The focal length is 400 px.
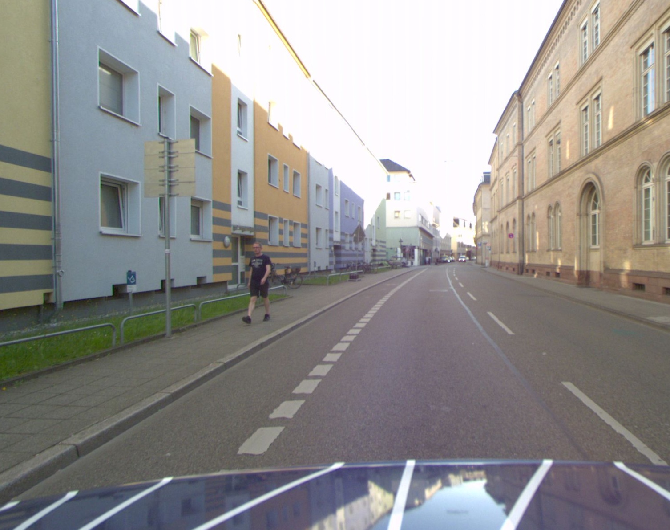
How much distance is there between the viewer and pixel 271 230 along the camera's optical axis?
20294mm

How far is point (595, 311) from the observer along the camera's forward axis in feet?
35.9

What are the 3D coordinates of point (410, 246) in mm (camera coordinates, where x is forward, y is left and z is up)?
(62546, -12428, 2993)

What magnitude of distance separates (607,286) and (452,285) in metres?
7.22

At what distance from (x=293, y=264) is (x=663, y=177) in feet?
55.2

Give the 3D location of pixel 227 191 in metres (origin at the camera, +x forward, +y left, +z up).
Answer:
(15.48, 3.62, 2.65)

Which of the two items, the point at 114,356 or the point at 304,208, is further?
the point at 304,208

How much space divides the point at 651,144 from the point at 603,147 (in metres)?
3.48

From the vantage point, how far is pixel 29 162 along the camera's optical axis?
337 inches

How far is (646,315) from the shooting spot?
9448mm

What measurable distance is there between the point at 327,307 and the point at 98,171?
21.4 ft

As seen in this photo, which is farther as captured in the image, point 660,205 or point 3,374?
point 660,205

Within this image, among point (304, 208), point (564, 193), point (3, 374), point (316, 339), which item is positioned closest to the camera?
point (3, 374)

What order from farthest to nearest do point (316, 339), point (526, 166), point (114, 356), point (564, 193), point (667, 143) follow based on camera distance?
point (526, 166), point (564, 193), point (667, 143), point (316, 339), point (114, 356)

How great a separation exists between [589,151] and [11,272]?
19.2 metres

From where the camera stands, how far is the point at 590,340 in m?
7.22

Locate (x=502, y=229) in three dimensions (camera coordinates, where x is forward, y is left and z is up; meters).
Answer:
(36.89, -16.38, 3.48)

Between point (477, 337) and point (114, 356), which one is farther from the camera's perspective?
point (477, 337)

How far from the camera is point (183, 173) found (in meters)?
7.64

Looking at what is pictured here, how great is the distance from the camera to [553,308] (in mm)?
11634

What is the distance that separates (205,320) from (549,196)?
20720 millimetres

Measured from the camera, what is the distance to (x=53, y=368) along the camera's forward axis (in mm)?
6267

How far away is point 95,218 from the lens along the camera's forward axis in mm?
9994
